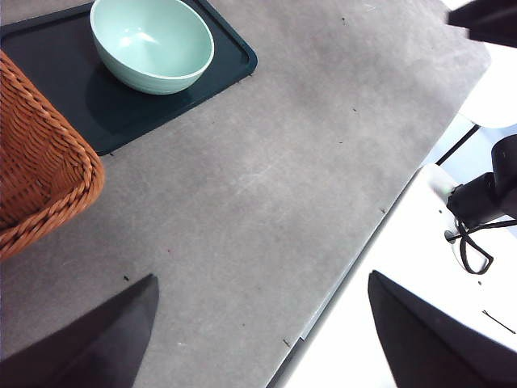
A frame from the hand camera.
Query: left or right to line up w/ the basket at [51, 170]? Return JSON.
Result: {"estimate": "left"}
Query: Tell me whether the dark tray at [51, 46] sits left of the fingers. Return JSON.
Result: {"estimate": true}
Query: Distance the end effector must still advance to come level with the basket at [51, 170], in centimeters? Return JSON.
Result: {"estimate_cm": 18.2}
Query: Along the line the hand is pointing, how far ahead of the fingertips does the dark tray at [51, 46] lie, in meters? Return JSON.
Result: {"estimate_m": 0.299}
